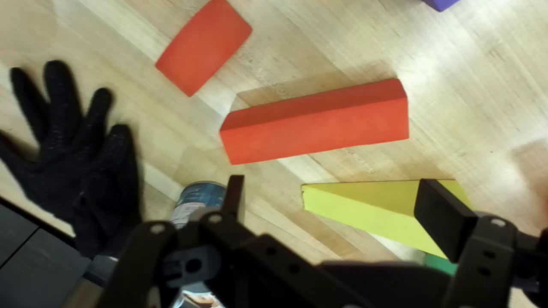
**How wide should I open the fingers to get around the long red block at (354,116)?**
Roughly 4.8 cm.

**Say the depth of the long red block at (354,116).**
About 23.3 cm from the camera.

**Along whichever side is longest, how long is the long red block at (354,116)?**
Somewhere around 14.5 cm.

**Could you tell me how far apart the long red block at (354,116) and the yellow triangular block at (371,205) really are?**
roughly 10.1 cm

